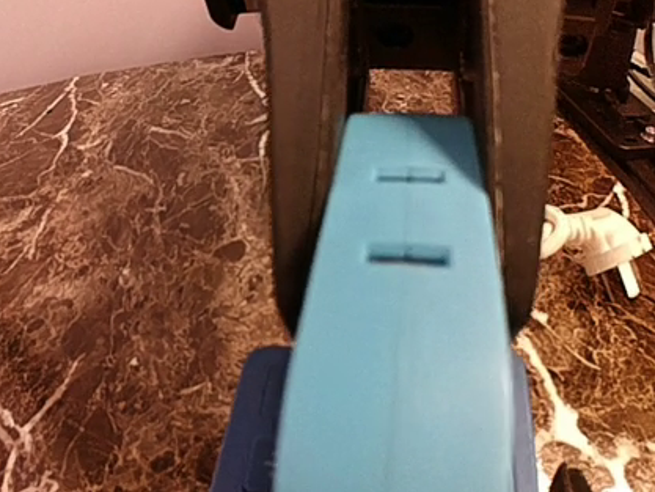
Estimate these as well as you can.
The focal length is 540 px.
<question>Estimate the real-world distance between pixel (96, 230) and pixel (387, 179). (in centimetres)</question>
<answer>27.2 centimetres</answer>
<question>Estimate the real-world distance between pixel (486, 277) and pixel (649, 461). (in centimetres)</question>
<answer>18.7 centimetres</answer>
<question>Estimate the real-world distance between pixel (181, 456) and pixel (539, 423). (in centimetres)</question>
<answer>13.7 centimetres</answer>
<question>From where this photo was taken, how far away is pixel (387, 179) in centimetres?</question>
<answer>Somewhere near 5.8 centimetres.</answer>
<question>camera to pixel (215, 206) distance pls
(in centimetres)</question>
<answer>I'd estimate 30.3 centimetres.</answer>
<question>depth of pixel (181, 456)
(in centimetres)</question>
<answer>Its depth is about 18.6 centimetres.</answer>
